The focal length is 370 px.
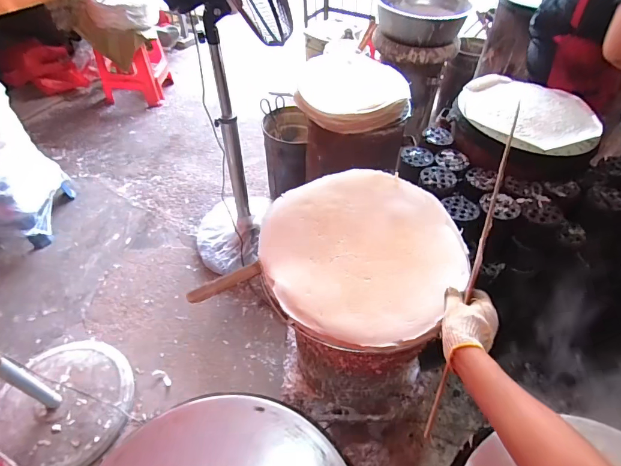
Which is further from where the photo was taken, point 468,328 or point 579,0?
point 579,0

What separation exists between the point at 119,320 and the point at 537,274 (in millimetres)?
1488

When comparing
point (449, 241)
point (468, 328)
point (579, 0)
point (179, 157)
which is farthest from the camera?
point (179, 157)

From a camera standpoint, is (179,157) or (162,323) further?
(179,157)

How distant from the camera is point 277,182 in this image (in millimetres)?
1779

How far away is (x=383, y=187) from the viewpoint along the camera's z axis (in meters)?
0.786

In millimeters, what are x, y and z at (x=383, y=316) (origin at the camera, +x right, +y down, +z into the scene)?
(121, 138, 614)

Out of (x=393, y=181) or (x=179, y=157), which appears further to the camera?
(x=179, y=157)

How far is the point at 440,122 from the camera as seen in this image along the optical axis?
4.054ft

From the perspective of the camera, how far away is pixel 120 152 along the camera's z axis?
88.63 inches

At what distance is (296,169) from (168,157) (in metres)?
0.967

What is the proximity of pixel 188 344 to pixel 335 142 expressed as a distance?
95.8cm

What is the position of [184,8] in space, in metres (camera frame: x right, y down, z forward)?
(-0.355, -0.635, 1.064)

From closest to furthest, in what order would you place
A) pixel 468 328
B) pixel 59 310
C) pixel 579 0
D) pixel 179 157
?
pixel 468 328 < pixel 579 0 < pixel 59 310 < pixel 179 157

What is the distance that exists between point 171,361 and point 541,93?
1.607m

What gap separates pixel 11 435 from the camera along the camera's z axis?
1.195 meters

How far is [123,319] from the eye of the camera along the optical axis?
1.510 metres

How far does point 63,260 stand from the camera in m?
1.733

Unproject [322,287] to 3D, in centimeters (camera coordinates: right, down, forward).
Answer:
(2.1, 9.4, 63.9)

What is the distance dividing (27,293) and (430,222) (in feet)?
5.527

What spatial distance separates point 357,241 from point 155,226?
56.45 inches

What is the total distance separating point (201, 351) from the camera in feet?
4.747

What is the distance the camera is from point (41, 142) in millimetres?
2332
